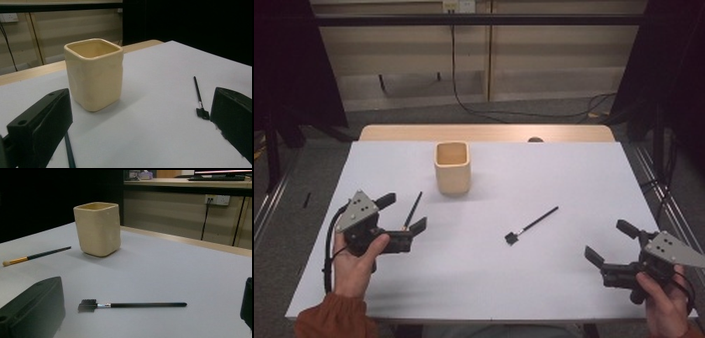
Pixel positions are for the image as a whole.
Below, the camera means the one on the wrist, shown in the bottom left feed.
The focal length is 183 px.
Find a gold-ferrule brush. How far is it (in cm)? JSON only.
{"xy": [35, 257], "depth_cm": 44.0}
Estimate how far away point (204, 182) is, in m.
1.192
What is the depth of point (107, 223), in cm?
39.6
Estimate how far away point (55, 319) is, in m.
0.079
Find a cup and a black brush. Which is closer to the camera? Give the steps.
Cup: pixel (98, 229), depth: about 38.9 cm
Black brush: pixel (134, 305), depth: about 27.6 cm
Comparison: 27.6 < 38.9
Closer: black brush
